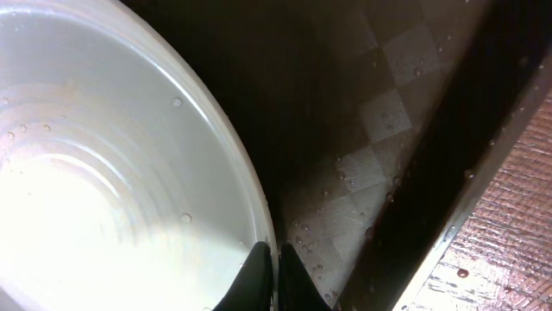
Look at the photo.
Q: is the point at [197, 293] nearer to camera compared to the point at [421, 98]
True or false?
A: False.
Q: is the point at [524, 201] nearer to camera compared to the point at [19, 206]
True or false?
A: True.
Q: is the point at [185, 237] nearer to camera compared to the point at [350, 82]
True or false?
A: False.
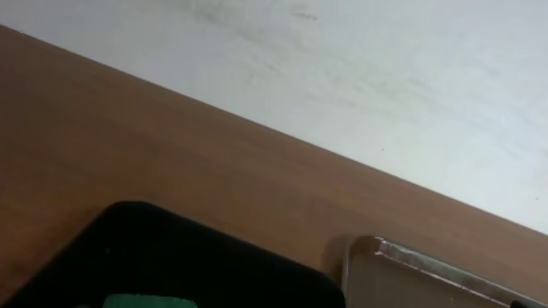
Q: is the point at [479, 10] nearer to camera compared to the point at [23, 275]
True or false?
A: False.
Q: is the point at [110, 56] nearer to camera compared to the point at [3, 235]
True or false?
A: False.
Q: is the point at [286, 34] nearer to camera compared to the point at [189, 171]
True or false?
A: False.
